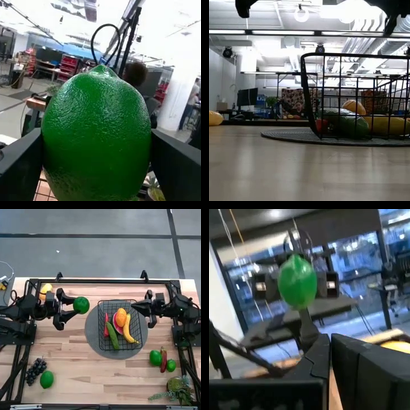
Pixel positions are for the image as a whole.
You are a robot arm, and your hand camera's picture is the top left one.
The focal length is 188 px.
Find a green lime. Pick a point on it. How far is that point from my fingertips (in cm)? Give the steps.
Where the fingertips would meet: pixel (99, 138), depth ≈ 11.0 cm
Green lime: pixel (95, 138), depth ≈ 8.3 cm
Forward = object depth - fingertip depth = 8.3 - 11.0 = -2.7 cm
Right of the fingertips ≈ -0.4 cm
Down from the fingertips ≈ -0.4 cm
Total distance = √(forward² + right² + down²) = √((-2.7)² + (-0.4)² + (-0.4)²) = 2.8 cm
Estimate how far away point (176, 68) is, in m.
4.824
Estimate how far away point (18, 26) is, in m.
5.289
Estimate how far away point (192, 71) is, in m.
4.750
